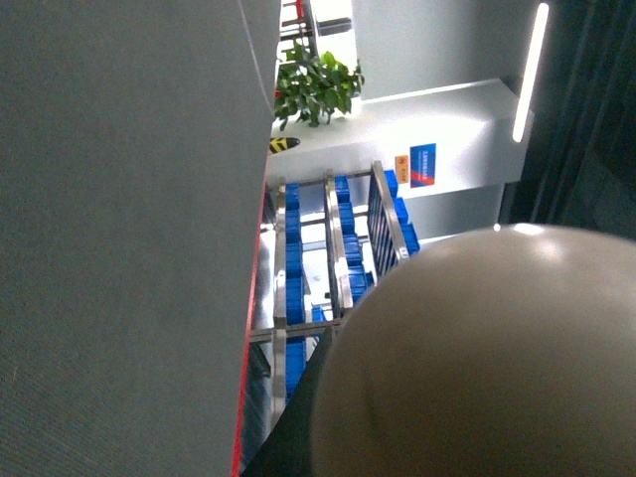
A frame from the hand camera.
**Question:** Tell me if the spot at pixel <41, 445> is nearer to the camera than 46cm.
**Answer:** Yes.

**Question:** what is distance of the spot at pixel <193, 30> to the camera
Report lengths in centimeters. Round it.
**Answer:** The spot at pixel <193, 30> sits about 65cm away.

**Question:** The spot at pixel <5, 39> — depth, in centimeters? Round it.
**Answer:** Depth: 26cm.

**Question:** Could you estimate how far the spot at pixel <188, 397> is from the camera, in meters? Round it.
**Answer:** 0.43m.

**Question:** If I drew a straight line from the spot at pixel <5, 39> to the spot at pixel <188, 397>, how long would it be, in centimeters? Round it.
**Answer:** My estimate is 35cm.

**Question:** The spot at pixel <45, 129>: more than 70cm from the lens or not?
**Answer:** No.

